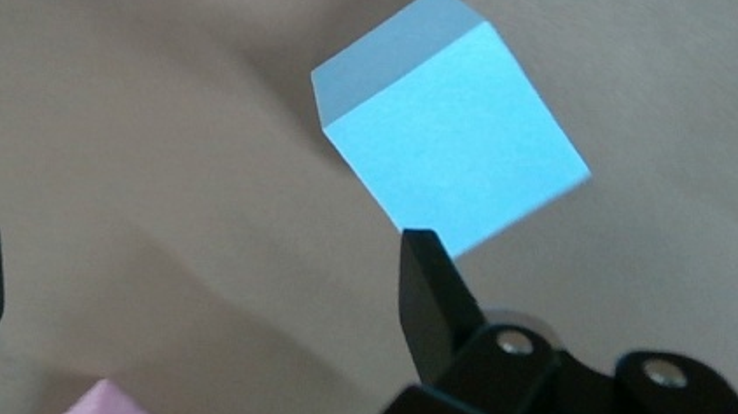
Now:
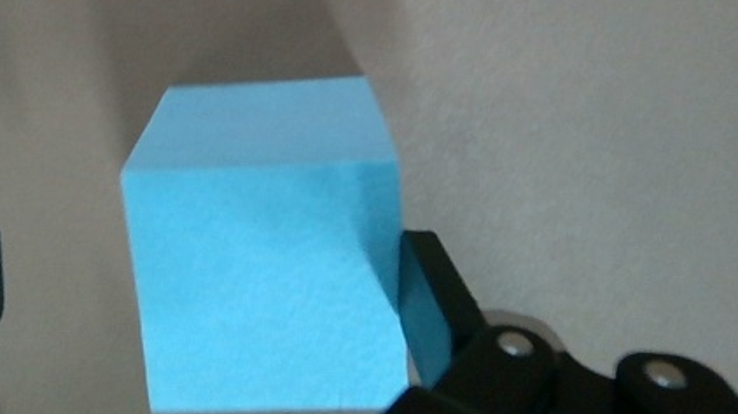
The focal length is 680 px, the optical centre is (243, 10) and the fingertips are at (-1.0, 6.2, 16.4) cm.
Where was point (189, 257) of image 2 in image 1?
[395, 157]
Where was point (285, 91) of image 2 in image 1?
[389, 27]
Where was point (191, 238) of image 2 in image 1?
[389, 145]
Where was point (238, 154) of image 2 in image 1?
[387, 78]
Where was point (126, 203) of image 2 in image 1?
[336, 146]
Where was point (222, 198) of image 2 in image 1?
[393, 109]
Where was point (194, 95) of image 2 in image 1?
[331, 65]
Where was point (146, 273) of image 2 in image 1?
[374, 182]
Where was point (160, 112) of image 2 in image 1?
[317, 87]
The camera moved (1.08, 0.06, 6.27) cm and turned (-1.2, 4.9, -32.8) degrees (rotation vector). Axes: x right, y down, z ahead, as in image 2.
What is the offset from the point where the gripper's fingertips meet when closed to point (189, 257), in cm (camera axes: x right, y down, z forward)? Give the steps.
In image 1: (395, 157)
Lens distortion: small
With the camera's turn undone = (395, 157) rotated by (1.2, -4.9, 32.8) degrees = (240, 183)
Parallax in y = 183 − 257 = -74 px
Pixels from centre = 183 − 10 = 173 px
Depth = (focal length × move down − pixels from centre × move ahead) ÷ parallax = (680 × 0.06 − 173 × 6.27) ÷ (-74) = (40.8 − 1084.71) ÷ (-74) = -1043.91 ÷ (-74) = 14.1 cm
Right of the camera = (x − centre x) × depth ÷ focal length = (189 − 243) × 14.1 ÷ 680 = -1.1 cm
Down from the camera = (y − centre y) × depth ÷ focal length = (257 − 10) × 14.1 ÷ 680 = 5.1 cm
From the fingertips = (right, down, depth) − fingertips = (-1.1, 5.1, 14.1) − (-1.0, 6.2, 16.4) = (-0.1, -1.1, -2.3) cm
Between the fingers? maybe
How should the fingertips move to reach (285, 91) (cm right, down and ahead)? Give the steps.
In image 1: (389, 27)
Lens distortion: small
With the camera's turn undone = (389, 27) rotated by (1.2, -4.9, 32.8) degrees = (304, 73)
Parallax in x = 304 − 285 = 19 px
Pixels from centre = 304 − 243 = 61 px
Depth = (focal length × move right − pixels from centre × move ahead) ÷ parallax = (680 × 1.08 − 61 × 6.27) ÷ 19 = (734.4 − 382.47) ÷ 19 = 351.93 ÷ 19 = 18.5 cm
Right of the camera = (x − centre x) × depth ÷ focal length = (285 − 243) × 18.5 ÷ 680 = 1.1 cm
Down from the camera = (y − centre y) × depth ÷ focal length = (91 − 10) × 18.5 ÷ 680 = 2.2 cm
From the fingertips = (right, down, depth) − fingertips = (1.1, 2.2, 18.5) − (-1.0, 6.2, 16.4) = (2.1, -4.0, 2.1) cm
Between the fingers? no
